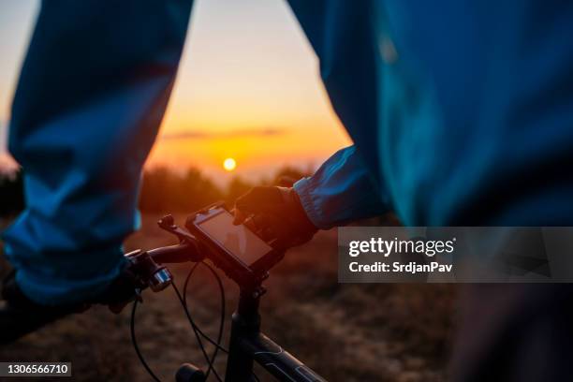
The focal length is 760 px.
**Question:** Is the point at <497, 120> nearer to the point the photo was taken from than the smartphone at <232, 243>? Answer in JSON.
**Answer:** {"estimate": true}

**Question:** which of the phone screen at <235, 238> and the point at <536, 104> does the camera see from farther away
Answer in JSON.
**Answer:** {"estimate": "phone screen at <235, 238>"}

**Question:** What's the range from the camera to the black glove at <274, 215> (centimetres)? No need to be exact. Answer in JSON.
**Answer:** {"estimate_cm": 114}

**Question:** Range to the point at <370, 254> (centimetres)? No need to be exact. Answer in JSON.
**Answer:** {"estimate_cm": 96}

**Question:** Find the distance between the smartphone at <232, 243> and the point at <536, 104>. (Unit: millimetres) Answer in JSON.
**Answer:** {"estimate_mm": 598}

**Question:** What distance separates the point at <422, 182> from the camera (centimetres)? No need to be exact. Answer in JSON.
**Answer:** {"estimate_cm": 68}

